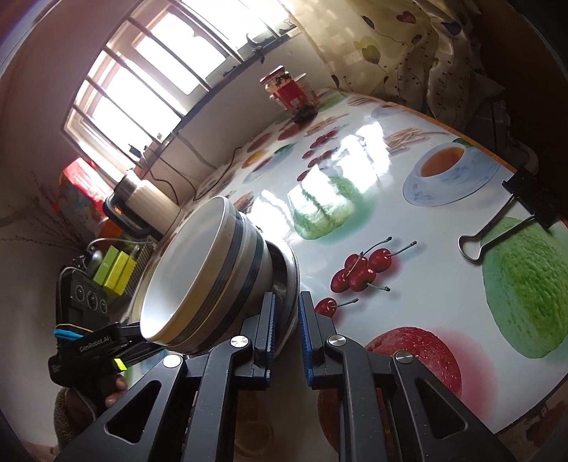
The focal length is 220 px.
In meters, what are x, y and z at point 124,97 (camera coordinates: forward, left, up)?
(0.515, 0.594, 0.537)

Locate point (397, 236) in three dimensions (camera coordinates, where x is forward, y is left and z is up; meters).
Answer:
(0.142, -0.082, 0.004)

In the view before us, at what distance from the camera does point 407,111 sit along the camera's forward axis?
0.214m

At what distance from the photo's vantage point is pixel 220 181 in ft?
1.846

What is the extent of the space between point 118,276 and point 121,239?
16.7 cm

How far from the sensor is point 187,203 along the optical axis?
0.710 meters

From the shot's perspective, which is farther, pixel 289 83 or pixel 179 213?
pixel 179 213

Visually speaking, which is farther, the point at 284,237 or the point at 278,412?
the point at 284,237

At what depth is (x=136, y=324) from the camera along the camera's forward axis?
14.8 cm

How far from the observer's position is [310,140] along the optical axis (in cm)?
34.0

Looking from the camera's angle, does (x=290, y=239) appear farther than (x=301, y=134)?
No

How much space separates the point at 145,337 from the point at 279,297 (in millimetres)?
88

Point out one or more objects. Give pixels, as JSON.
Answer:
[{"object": "barred window", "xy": [149, 70]}]

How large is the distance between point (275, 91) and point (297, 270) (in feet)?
1.369

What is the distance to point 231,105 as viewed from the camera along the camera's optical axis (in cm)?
59.5

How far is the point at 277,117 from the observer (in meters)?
0.628

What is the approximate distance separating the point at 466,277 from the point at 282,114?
0.692 metres

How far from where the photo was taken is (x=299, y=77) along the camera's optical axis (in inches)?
16.58
